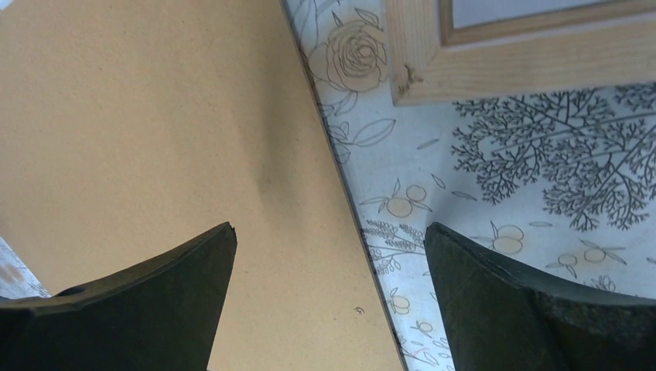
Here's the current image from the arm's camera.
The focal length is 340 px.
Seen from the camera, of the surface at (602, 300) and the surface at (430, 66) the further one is the surface at (430, 66).
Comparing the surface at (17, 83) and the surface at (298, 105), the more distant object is the surface at (17, 83).
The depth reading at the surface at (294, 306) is 21.4 cm.
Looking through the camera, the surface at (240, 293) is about 23.1 cm away.
